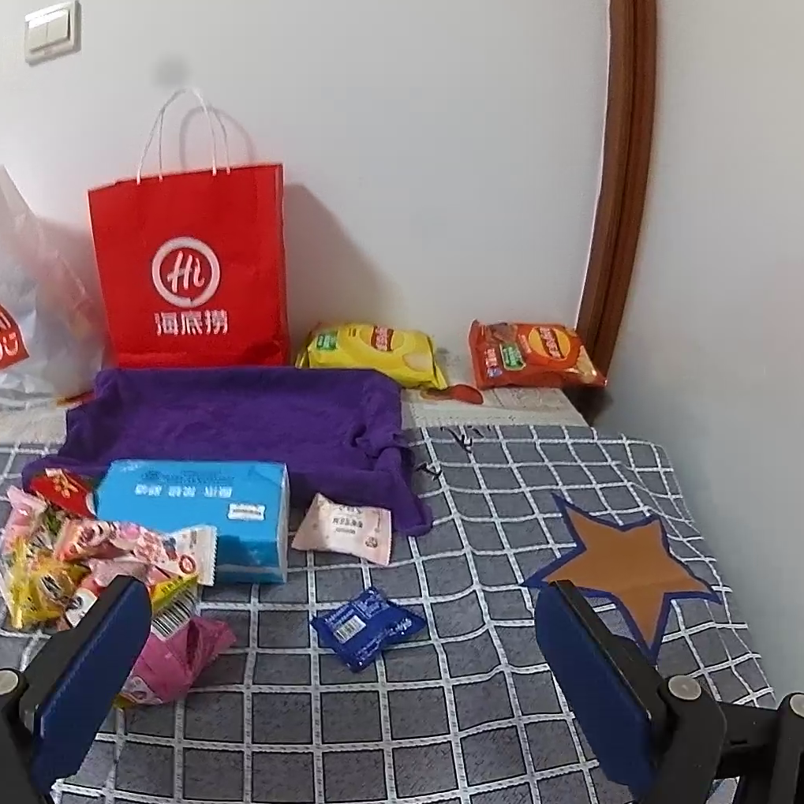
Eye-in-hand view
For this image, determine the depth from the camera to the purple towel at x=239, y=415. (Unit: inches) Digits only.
21.6
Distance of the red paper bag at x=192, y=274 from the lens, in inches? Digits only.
20.9
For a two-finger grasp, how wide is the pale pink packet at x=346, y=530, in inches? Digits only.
1.6
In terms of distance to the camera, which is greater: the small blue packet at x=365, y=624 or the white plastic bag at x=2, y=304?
white plastic bag
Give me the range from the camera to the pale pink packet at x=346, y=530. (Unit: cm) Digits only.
39.0
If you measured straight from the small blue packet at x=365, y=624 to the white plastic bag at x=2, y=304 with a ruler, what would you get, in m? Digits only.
0.550
